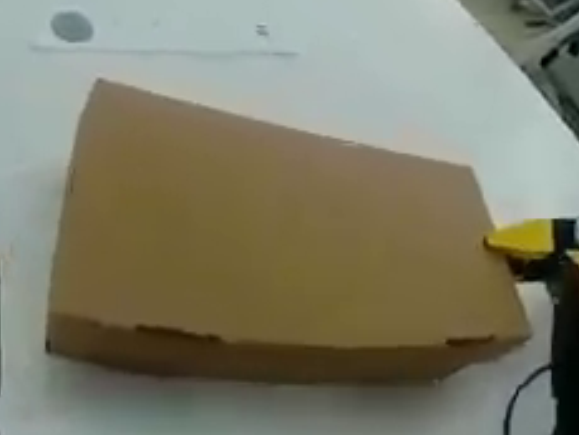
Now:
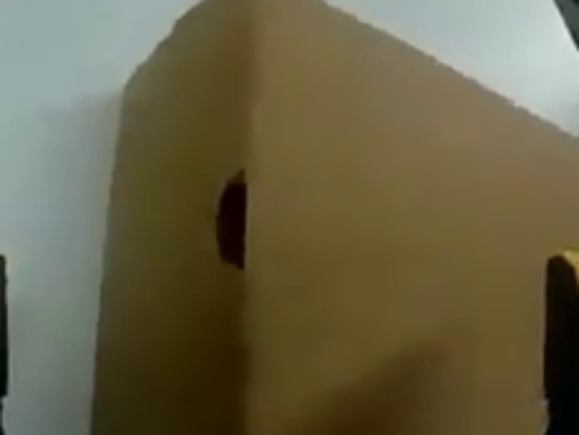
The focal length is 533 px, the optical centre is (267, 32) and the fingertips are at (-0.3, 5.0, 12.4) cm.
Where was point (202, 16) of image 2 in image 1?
[84, 123]
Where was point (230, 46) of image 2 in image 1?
[99, 137]
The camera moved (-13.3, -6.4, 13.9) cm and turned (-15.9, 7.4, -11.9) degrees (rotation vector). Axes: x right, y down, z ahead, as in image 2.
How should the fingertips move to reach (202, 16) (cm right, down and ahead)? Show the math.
Same point in image 1: (84, 123)
Lens distortion: too large to triangulate
Depth by eye ≈ 16.6 cm
Right of the camera = (x − centre x) × depth / focal length = (202 − 267) × 16.6 / 533 = -2.0 cm
Down from the camera = (y − centre y) × depth / focal length = (16 − 32) × 16.6 / 533 = -0.5 cm
Offset = (right, down, depth) − fingertips = (-2.0, -0.5, 16.6) − (-0.3, 5.0, 12.4) = (-1.7, -5.5, 4.2) cm
Would closing now pinch that exact spot? no
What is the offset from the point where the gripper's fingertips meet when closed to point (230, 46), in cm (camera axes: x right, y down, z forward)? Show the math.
Same point in image 1: (99, 137)
Lens distortion: too large to triangulate
Depth by eye ≈ 14.5 cm
Right of the camera = (x − centre x) × depth / focal length = (230 − 267) × 14.5 / 533 = -1.0 cm
Down from the camera = (y − centre y) × depth / focal length = (46 − 32) × 14.5 / 533 = 0.4 cm
Offset = (right, down, depth) − fingertips = (-1.0, 0.4, 14.5) − (-0.3, 5.0, 12.4) = (-0.7, -4.6, 2.1) cm
Would closing now pinch that exact spot? no
